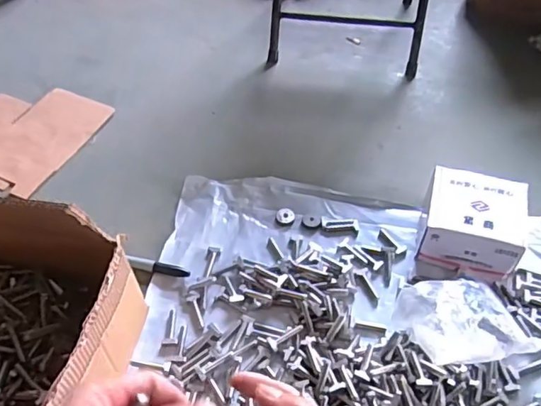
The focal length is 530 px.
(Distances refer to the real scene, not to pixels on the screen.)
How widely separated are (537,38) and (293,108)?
61.5cm

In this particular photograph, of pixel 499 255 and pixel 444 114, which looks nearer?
pixel 499 255

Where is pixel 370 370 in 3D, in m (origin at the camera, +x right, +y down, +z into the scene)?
(0.132, 0.222, 0.698)

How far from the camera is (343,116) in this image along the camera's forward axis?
1.08 meters

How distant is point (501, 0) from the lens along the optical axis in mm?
1236

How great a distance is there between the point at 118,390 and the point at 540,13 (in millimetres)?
1266

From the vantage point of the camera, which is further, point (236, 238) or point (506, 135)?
point (506, 135)

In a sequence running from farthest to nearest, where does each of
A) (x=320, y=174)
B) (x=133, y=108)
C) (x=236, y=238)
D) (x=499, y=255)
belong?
(x=133, y=108) → (x=320, y=174) → (x=236, y=238) → (x=499, y=255)

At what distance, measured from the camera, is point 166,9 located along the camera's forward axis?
4.500ft

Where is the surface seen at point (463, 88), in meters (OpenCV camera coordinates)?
(0.414, -0.245, 1.125)

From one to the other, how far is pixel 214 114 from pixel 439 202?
485 mm

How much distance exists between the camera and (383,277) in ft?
2.69

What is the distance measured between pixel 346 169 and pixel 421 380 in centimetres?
41.7

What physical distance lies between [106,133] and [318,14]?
1.991 ft

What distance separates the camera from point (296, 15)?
1.30 meters

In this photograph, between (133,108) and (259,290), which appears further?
(133,108)

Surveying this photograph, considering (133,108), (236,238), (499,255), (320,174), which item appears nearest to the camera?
(499,255)

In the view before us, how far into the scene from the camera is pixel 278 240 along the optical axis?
34.24 inches

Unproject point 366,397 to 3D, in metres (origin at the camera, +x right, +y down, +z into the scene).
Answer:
(0.123, 0.247, 0.673)

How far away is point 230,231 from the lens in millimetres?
883

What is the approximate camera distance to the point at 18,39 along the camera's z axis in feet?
4.12

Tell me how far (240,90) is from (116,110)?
255 millimetres

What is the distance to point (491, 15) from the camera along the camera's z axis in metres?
1.26
